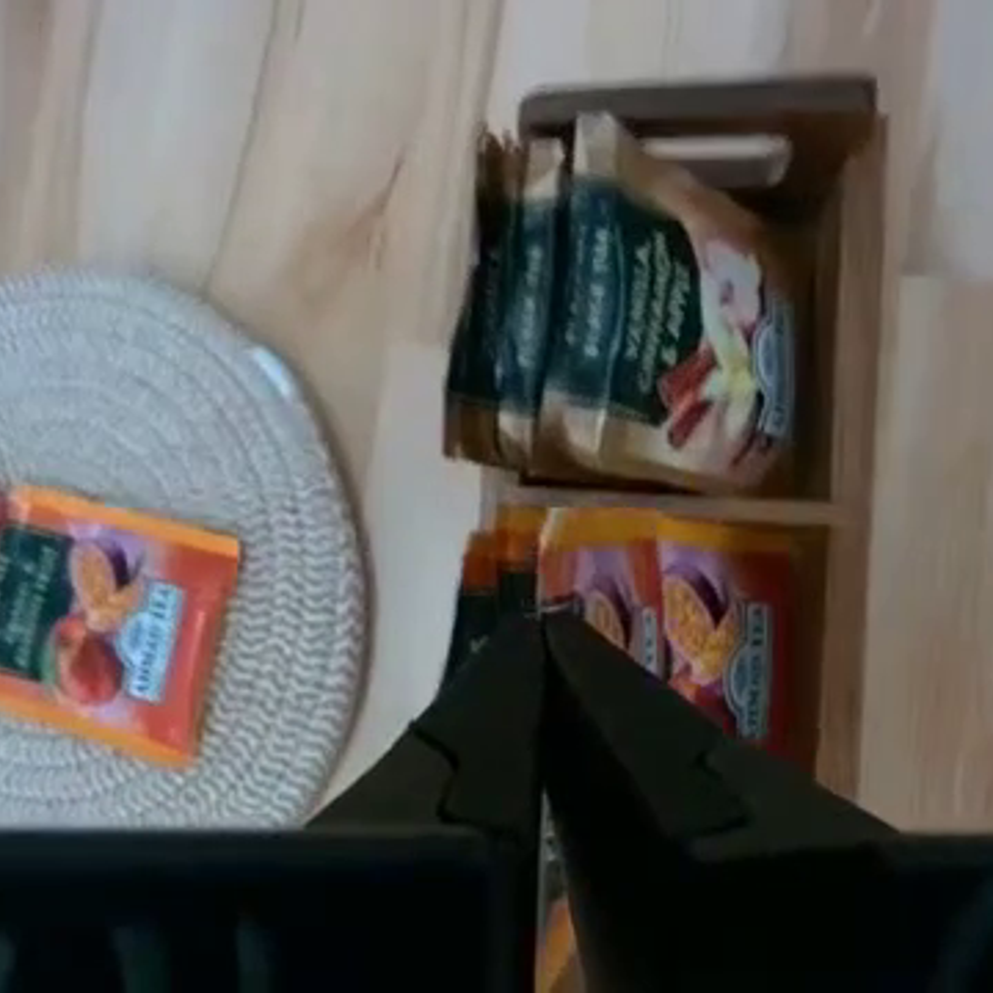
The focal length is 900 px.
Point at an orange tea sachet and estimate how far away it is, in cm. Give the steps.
Position in the image: (92, 657)
Edges: (76, 732), (131, 512)
Apparent size = √((131 − 76)² + (732 − 512)²) = 227 px
Real size ≈ 6.4 cm
Distance = focal length × real size / apparent size = 900 × 6.4 / 227 = 25.4 cm
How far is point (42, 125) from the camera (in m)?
0.285
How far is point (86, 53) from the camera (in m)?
0.283
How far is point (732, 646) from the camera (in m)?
0.184
